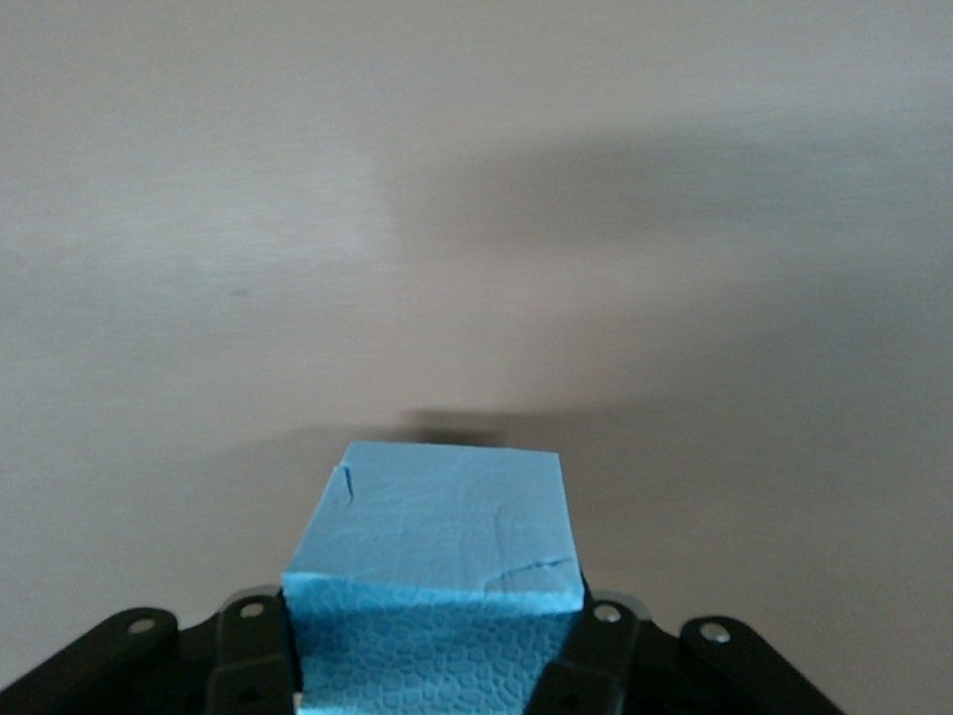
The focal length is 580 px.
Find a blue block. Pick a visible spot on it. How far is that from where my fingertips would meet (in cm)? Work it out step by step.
Where the fingertips would meet: pixel (444, 582), depth: about 16.4 cm
Blue block: pixel (432, 581), depth: about 11.8 cm
Ahead = object depth - fingertip depth = 11.8 - 16.4 = -4.6 cm
Right of the fingertips: about 0.0 cm
Down from the fingertips: about -1.8 cm
Distance = sqrt(ahead^2 + right^2 + down^2) = sqrt((-4.6)^2 + 0.0^2 + (-1.8)^2) = 4.9 cm
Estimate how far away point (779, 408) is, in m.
0.194
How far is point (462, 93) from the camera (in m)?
0.171
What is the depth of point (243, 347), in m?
0.190
